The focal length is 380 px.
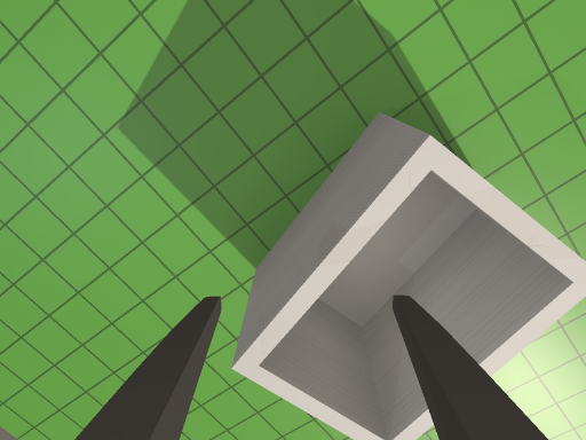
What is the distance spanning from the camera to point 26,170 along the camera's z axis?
195 mm

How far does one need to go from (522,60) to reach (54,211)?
0.794ft

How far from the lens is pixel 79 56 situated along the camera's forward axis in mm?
175

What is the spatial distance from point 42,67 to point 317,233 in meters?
0.15

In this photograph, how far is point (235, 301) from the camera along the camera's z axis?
0.22 metres

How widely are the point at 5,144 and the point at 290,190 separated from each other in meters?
0.14

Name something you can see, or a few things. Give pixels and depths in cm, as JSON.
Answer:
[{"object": "bin", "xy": [408, 256], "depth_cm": 20.3}]

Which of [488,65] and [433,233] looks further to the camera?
[433,233]

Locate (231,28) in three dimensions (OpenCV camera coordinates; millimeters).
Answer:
(-27, -85, 170)

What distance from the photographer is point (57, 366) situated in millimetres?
239

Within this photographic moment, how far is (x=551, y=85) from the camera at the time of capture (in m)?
0.17

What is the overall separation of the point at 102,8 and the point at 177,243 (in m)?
0.12

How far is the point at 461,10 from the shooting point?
0.542 feet

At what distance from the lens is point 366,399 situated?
165 mm

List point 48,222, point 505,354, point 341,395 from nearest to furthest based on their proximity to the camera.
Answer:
1. point 505,354
2. point 341,395
3. point 48,222

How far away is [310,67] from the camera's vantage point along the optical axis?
0.573ft

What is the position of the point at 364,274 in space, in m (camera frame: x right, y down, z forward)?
(0.039, 0.030, 0.208)

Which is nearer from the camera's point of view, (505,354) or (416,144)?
(416,144)
